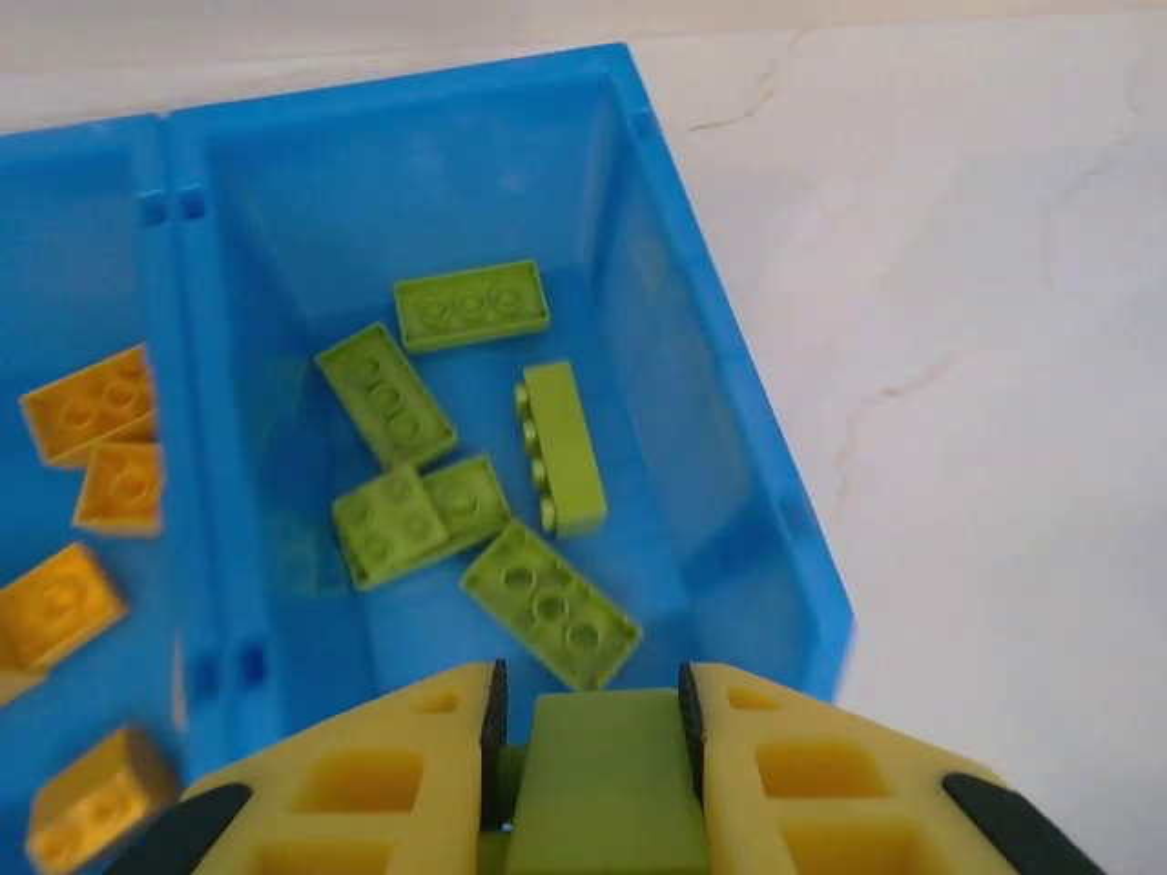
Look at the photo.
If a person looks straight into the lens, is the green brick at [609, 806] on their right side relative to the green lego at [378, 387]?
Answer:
no
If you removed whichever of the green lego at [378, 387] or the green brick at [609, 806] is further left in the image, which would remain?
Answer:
the green brick
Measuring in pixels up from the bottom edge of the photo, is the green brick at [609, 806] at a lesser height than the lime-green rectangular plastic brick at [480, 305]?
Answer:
yes
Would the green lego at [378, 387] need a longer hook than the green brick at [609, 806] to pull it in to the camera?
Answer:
yes
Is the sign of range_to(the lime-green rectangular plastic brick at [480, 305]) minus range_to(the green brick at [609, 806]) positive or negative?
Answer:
positive
